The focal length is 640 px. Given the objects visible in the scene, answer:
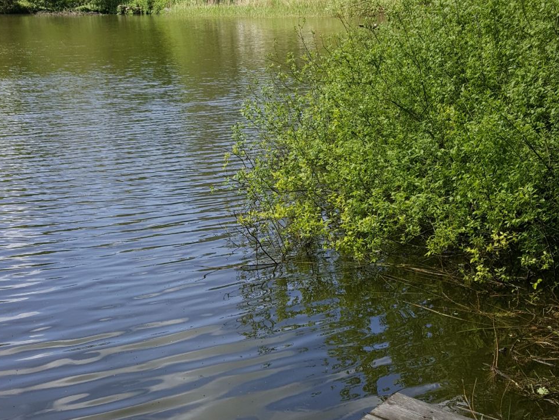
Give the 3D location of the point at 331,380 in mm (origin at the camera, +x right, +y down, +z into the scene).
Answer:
(431, 1418, 5345)

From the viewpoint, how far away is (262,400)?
201 inches

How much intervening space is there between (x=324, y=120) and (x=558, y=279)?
4192 mm

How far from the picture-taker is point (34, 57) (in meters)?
32.0

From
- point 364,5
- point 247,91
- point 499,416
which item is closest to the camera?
point 499,416

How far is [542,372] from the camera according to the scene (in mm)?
5336

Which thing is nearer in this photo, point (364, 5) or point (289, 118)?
point (289, 118)

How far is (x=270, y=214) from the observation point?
822 cm

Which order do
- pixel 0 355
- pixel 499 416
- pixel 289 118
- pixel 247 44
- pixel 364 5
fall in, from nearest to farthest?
pixel 499 416 < pixel 0 355 < pixel 289 118 < pixel 364 5 < pixel 247 44

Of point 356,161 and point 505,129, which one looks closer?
point 505,129

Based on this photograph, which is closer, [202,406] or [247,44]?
[202,406]

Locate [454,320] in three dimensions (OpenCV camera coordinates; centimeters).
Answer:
(172, 108, 630)

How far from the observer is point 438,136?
23.8 ft

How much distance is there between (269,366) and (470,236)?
273cm

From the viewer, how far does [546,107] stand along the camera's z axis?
6.63 meters

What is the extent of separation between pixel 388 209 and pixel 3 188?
7714 millimetres

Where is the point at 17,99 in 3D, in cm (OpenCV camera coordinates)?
(-858, -362, 2103)

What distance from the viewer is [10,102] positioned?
805 inches

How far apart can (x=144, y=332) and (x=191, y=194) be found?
4924 mm

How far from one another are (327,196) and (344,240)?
5.49ft

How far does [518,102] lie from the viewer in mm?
6554

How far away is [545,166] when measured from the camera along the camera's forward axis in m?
6.25

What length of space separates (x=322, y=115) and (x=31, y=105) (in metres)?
13.7
